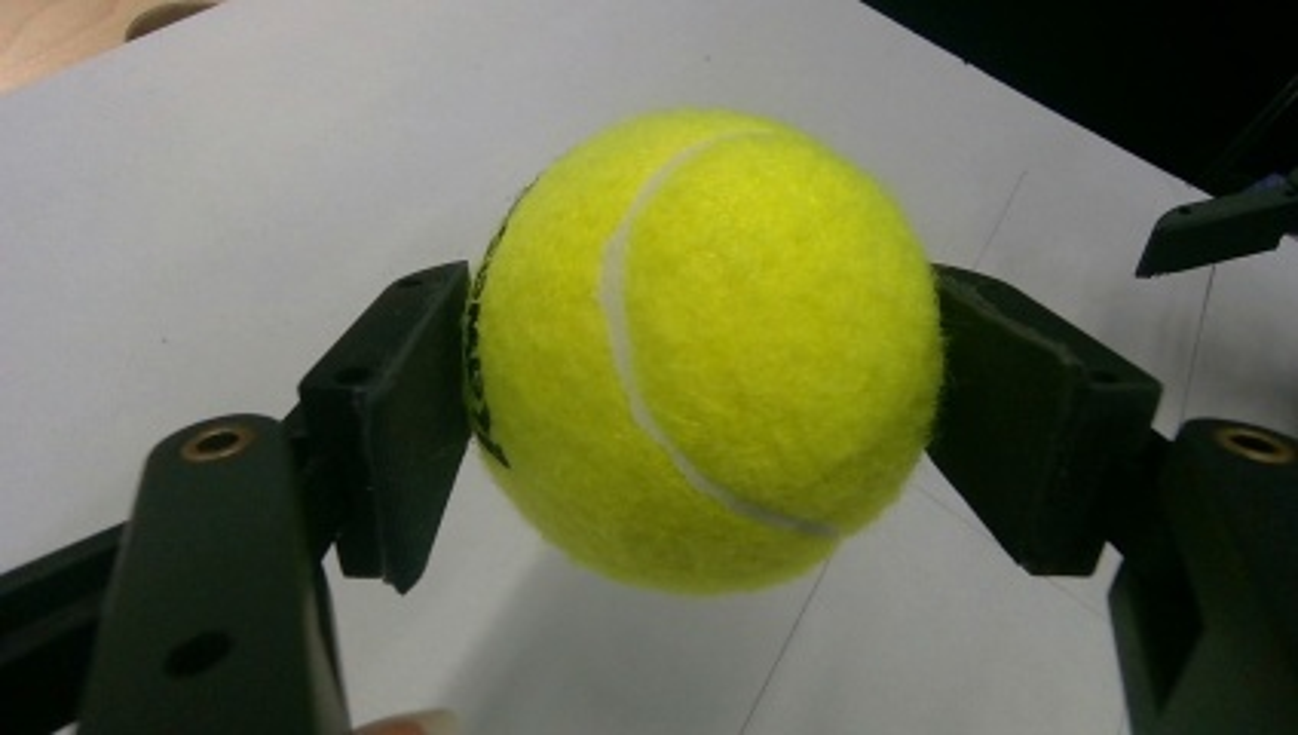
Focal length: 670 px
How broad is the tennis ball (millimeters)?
about 65 millimeters
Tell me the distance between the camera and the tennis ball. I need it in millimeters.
about 79 millimeters
